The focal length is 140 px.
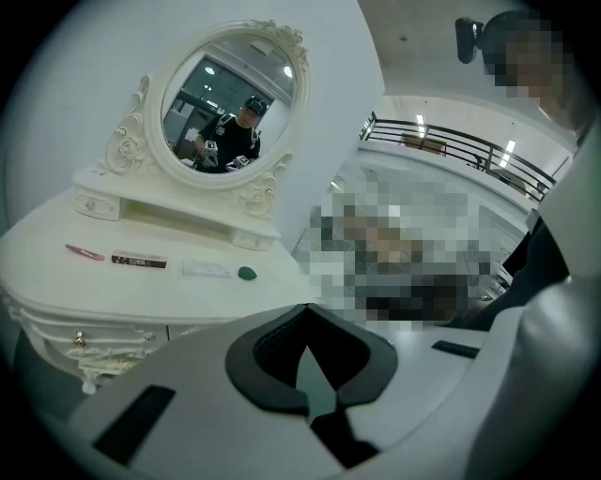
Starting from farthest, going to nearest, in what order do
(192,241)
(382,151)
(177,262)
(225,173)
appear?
(382,151)
(225,173)
(192,241)
(177,262)

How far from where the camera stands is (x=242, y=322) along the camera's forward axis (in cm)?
25.4

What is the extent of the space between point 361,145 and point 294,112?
299.1 centimetres

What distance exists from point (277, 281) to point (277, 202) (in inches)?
14.43

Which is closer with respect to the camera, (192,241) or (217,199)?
(192,241)

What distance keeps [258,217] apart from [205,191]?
0.809 feet

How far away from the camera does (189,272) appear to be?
0.285m

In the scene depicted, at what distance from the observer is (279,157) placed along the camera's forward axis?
0.530 metres

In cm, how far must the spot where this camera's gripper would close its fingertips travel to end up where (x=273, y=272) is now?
40.7

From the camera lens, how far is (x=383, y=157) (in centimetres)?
234.3

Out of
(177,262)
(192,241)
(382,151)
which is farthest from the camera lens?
(382,151)

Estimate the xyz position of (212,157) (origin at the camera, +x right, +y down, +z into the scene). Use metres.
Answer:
(-0.325, -0.296, 0.428)

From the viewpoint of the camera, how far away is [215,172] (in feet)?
1.478

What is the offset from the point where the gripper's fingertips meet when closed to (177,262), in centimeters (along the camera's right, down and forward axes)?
(-31.7, 0.7, 17.7)

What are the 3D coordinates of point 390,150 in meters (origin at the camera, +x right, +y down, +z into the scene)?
(1.670, -1.659, 2.180)

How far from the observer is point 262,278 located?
42.7cm

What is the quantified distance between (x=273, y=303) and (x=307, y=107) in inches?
29.00

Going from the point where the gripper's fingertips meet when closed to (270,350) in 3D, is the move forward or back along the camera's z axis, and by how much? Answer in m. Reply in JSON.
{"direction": "back", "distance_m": 0.044}

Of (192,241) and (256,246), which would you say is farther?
(256,246)

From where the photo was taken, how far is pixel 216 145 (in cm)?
41.9

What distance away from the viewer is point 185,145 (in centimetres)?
35.4

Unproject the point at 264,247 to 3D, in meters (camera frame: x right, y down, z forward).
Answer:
(-0.155, 0.038, 0.576)

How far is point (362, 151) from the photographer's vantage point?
2.721m

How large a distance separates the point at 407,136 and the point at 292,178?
3.228m

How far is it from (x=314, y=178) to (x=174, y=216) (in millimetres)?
647

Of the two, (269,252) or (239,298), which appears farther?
(269,252)

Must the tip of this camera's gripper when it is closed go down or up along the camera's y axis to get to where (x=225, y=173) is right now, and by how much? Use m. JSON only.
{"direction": "up", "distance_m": 0.295}
